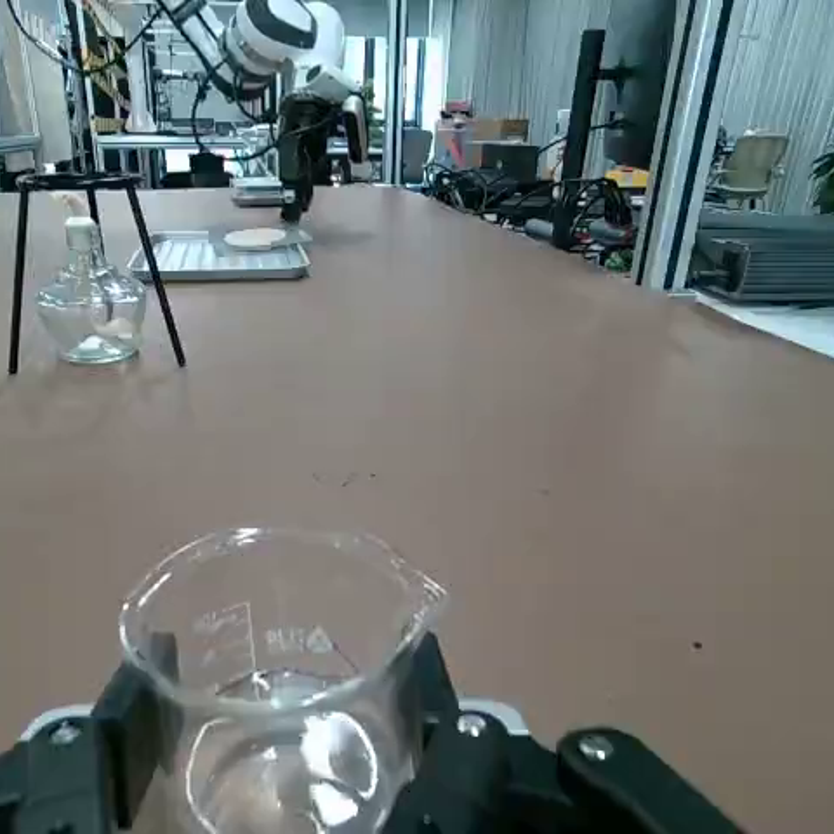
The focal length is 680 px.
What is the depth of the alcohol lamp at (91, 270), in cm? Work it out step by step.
Real span ~ 10.1 cm
Endpoints: (91, 218), (91, 364)
Apparent span = 364 - 218 = 146 px
Distance from the camera = focal length * real span / apparent span = 680 * 10.1 / 146 = 47.0 cm
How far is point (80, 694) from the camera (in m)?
0.205
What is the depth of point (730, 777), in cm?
18.1
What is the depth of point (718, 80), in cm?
59.7
